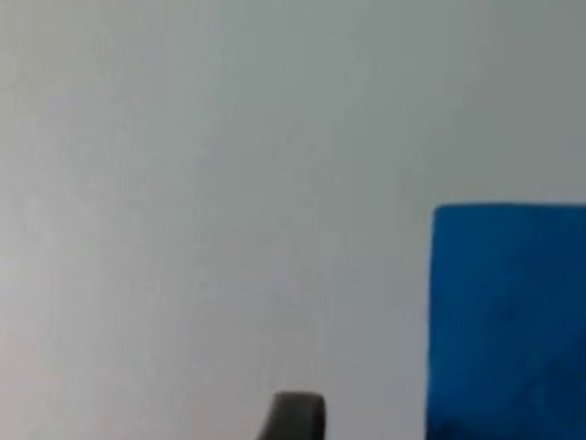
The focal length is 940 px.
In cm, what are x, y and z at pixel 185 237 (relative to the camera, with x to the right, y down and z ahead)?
(-2.2, 0.4, 19.5)

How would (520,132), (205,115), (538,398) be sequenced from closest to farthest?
(538,398), (520,132), (205,115)

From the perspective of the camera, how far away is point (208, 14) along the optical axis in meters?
0.20

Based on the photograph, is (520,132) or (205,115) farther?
(205,115)

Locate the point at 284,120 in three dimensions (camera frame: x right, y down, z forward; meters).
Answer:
(-0.002, -0.020, 0.193)

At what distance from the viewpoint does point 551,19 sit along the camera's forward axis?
17.9cm

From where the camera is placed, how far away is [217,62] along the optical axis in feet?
0.66

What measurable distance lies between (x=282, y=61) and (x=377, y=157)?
30 millimetres

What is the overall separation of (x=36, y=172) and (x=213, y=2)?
0.177ft

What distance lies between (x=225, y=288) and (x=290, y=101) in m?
0.04

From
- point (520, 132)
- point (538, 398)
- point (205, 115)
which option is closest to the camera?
point (538, 398)

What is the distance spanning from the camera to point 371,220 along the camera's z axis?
0.598 feet

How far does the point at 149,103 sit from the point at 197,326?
0.05m

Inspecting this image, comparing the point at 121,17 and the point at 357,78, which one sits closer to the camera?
the point at 357,78

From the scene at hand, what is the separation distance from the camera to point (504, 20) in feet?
0.60

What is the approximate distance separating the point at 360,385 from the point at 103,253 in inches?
2.45

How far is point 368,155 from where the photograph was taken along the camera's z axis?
18.5cm

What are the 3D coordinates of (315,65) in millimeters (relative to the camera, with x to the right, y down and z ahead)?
(5, -32, 193)

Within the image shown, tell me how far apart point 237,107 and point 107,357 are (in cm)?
5.8

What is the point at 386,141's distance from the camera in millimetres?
185

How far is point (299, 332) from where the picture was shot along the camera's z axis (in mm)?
183

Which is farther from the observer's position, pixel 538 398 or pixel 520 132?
pixel 520 132

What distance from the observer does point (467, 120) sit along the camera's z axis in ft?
0.59
